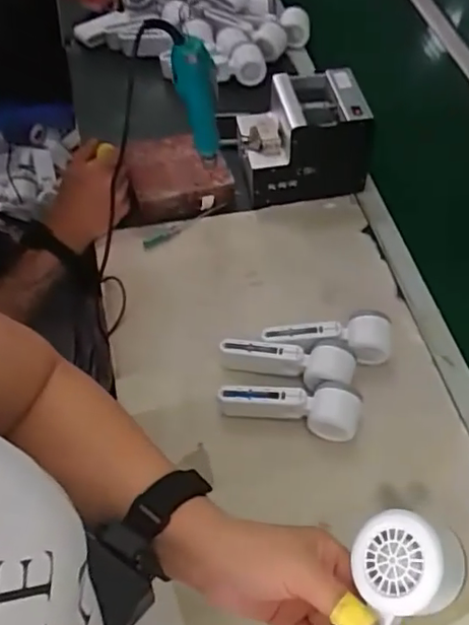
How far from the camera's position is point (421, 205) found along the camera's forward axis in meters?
1.10

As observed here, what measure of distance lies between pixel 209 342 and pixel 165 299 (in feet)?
0.29

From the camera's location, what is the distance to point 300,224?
2.831 feet

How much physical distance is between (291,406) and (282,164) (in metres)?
0.35

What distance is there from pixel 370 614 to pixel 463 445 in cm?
38.9

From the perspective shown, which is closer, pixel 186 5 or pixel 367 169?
pixel 367 169

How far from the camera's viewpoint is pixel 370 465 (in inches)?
26.80

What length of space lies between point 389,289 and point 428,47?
83.9 centimetres

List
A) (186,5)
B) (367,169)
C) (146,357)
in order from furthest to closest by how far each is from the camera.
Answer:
1. (186,5)
2. (367,169)
3. (146,357)

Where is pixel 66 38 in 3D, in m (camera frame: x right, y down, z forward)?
(-0.271, -0.465, 1.083)

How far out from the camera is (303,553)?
35.3cm

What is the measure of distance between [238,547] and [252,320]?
446 millimetres

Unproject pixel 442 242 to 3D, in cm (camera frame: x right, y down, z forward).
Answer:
(42.6, -13.8, 112.4)

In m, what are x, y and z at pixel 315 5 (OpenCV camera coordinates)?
(0.245, -0.859, 1.658)

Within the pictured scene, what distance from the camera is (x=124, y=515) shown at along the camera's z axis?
1.244ft

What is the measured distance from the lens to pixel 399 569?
31.7 cm

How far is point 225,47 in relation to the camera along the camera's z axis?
1.06 meters

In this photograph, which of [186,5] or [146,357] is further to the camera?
[186,5]

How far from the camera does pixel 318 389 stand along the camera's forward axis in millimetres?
676

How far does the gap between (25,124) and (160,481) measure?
4.006 ft

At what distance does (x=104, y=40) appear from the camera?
3.465 ft

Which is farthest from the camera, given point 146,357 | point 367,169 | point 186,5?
point 186,5
